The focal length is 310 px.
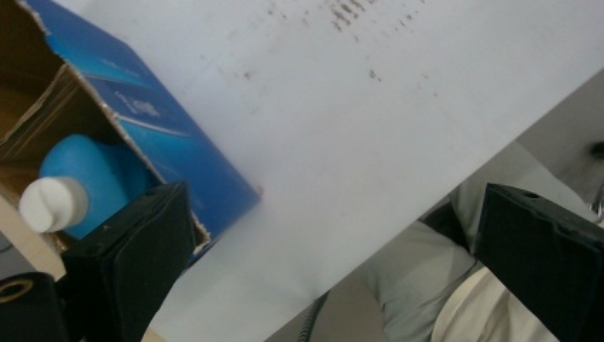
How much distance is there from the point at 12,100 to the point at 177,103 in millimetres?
145

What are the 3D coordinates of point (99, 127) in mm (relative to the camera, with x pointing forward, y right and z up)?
(286, -189, 41)

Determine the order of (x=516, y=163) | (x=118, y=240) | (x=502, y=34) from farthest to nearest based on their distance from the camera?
1. (x=516, y=163)
2. (x=502, y=34)
3. (x=118, y=240)

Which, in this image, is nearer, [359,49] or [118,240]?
[118,240]

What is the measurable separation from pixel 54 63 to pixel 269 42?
0.229 metres

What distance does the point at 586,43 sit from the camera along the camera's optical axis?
33.9 cm

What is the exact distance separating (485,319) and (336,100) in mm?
354

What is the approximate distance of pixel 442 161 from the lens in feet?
1.170

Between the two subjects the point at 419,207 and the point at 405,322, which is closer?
the point at 419,207

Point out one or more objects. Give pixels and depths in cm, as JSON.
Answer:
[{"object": "bottle", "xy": [89, 177], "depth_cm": 20.2}]

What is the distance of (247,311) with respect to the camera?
1.252 ft

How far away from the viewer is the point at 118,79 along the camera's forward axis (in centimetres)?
25.8

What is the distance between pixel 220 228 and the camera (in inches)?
9.20

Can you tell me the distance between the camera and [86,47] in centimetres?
24.3

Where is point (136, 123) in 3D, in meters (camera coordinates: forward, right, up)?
(0.228, -0.123, 0.035)

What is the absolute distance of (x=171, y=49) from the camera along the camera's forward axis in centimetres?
36.3

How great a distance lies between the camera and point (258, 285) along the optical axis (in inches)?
14.89

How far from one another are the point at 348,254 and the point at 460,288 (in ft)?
0.702
